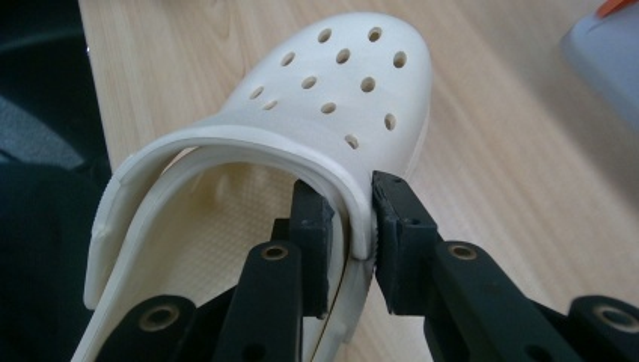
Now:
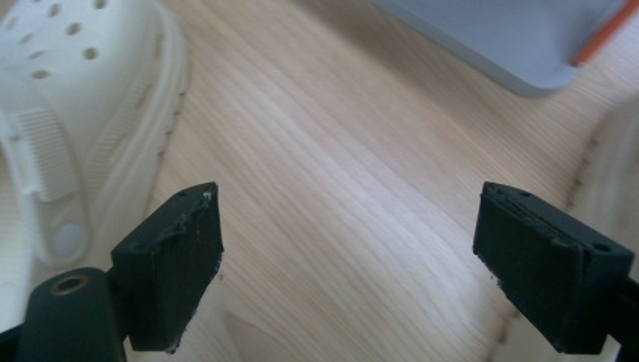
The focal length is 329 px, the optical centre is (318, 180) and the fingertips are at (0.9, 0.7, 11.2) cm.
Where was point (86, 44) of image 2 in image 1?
[387, 110]
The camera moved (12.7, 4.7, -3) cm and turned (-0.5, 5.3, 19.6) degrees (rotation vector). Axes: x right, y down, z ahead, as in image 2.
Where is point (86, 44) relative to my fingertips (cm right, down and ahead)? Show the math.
Match in image 1: (387, 110)
Lens distortion: small
With the camera's turn undone = (387, 110) rotated by (0.5, -5.3, -19.6) degrees = (329, 94)
Shift in x = 329 - 86 = 243 px
Pixels from centre = 329 - 318 = 11 px
Depth = (focal length * move right - pixels from centre * move ahead) / shift = (329 * 12.7 - 11 * (-3)) / 243 = (4178.3 - (-33)) / 243 = 4211.3 / 243 = 17.3 cm
Right of the camera ≈ -12.4 cm
Down from the camera ≈ -7.2 cm
From the fingertips = (right, down, depth) - fingertips = (-12.4, -7.2, 17.3) - (0.9, 0.7, 11.2) = (-13.3, -7.9, 6.1) cm
Between the fingers? no
